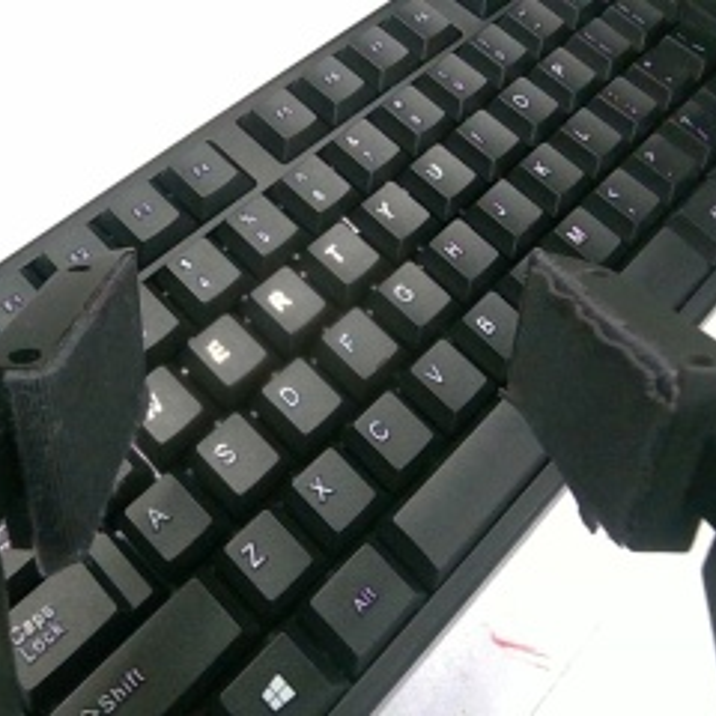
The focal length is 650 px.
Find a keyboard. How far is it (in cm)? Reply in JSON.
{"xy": [619, 132], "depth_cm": 18.0}
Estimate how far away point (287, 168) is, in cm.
16.9
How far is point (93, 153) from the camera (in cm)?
19.0
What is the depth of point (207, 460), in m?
0.135
